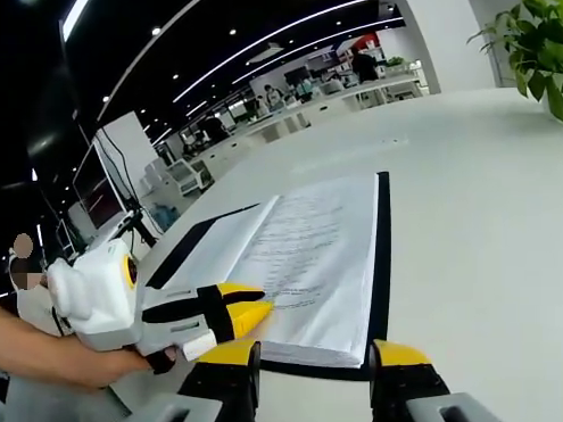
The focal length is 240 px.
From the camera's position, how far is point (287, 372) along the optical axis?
158 millimetres

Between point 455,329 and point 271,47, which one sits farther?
point 271,47

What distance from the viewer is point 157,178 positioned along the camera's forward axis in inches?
137.65

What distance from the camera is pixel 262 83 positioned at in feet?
18.17

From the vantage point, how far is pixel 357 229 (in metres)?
0.26

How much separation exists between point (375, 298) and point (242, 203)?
43.2cm

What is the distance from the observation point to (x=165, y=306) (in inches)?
7.44

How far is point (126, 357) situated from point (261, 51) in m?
6.72

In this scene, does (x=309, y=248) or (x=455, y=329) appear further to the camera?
(x=309, y=248)

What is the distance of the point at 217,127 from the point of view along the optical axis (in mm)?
4735

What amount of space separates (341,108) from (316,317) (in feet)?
7.74

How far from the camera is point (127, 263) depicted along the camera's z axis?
0.507 ft

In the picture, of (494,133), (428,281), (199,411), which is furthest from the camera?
(494,133)

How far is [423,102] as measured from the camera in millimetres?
711

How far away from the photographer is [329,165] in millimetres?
512

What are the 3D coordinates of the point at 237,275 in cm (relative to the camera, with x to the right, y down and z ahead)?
(-5.7, 8.0, 29.2)

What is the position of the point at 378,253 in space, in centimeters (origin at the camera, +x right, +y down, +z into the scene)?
(9.5, 4.1, 22.1)

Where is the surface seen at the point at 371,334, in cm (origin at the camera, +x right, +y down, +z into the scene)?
(6.5, 9.0, 15.1)

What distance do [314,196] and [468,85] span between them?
2698 mm

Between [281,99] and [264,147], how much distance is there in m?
4.70

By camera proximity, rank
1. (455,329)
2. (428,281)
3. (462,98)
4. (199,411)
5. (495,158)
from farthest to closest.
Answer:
1. (462,98)
2. (495,158)
3. (428,281)
4. (455,329)
5. (199,411)

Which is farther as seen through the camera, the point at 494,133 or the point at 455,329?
the point at 494,133

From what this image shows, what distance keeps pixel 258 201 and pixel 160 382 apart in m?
0.39
